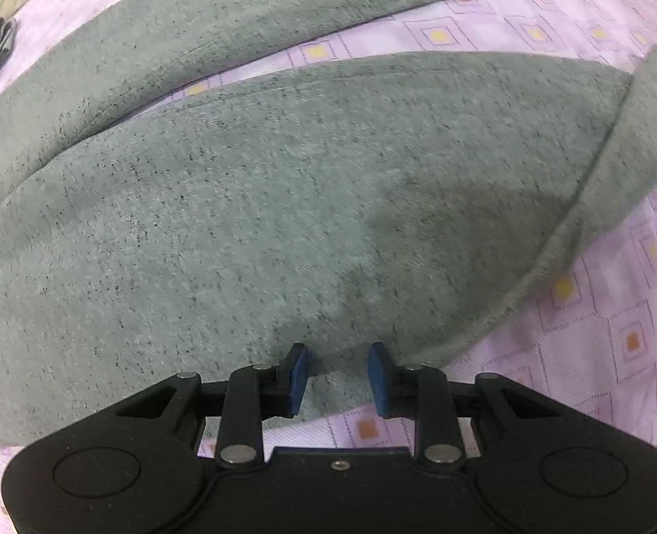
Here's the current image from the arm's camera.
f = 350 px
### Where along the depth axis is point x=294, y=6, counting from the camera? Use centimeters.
18.8 centimeters

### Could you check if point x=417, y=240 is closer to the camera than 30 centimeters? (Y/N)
Y

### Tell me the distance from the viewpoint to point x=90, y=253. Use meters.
0.171 meters

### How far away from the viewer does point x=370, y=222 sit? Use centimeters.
15.5 centimeters

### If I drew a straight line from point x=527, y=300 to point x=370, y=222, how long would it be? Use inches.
3.4 inches

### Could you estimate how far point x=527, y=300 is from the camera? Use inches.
5.9 inches

